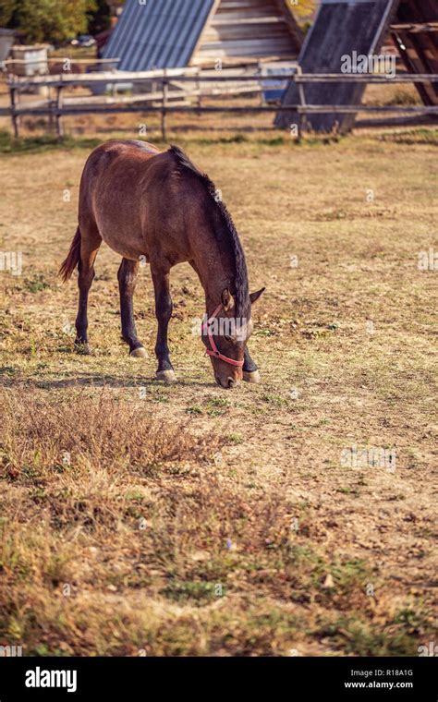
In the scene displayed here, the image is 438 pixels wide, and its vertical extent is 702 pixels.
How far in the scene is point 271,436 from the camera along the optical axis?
23.9 ft

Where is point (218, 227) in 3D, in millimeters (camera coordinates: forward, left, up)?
(7453, 4, 983)

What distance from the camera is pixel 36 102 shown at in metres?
28.4

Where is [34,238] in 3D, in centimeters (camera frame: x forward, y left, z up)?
(1470, 290, 176)

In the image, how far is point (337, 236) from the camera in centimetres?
1434

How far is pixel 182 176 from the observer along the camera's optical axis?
314 inches

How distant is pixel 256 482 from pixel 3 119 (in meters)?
26.6

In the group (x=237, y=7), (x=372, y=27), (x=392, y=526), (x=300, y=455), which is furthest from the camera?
(x=237, y=7)

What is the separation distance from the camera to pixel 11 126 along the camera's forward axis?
2797cm

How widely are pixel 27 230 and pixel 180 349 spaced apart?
665cm

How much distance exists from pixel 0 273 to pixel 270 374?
5184 millimetres

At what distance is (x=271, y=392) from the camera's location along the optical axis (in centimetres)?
829

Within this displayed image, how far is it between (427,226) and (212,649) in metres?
11.4

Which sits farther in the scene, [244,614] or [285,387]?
[285,387]

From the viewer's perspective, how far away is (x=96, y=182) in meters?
9.30

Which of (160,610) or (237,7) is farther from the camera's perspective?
(237,7)

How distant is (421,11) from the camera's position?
2494cm

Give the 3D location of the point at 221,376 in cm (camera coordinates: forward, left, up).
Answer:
(748, -2, -20)

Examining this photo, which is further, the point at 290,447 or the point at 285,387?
the point at 285,387

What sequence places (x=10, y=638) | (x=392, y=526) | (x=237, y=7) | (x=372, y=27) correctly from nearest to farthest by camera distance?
(x=10, y=638) → (x=392, y=526) → (x=372, y=27) → (x=237, y=7)

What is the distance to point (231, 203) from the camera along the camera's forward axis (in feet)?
55.8

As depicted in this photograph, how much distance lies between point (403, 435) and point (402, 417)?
1.39ft

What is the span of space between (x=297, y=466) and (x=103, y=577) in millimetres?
2002
